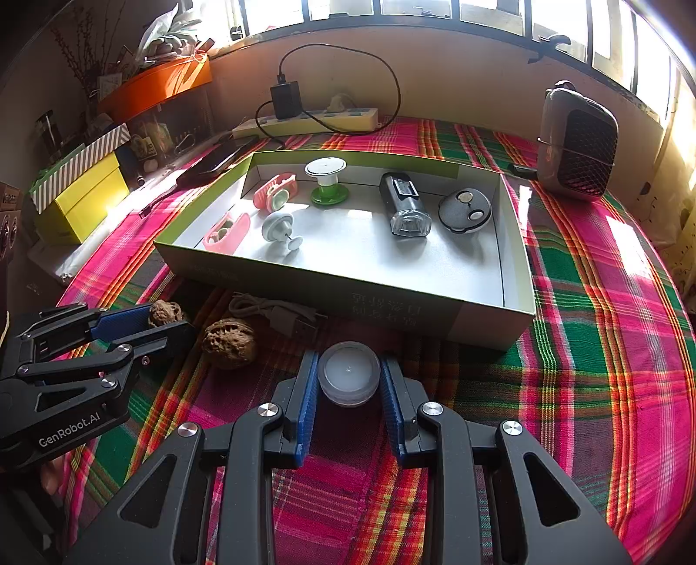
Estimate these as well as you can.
The camera is separated from the white tealight @ <348, 373> by 0.111 m.
Depth-wise, of point <536, 196> and point <204, 98>, the nearer is point <536, 196>.
Out of point <158, 130> and point <191, 390>, the one further from the camera is point <158, 130>.
The distance from the camera to point <489, 84> exceeds that to point <331, 473> by 0.222 m.
In this image, the depth of point <152, 385> is roughly 0.126 m.
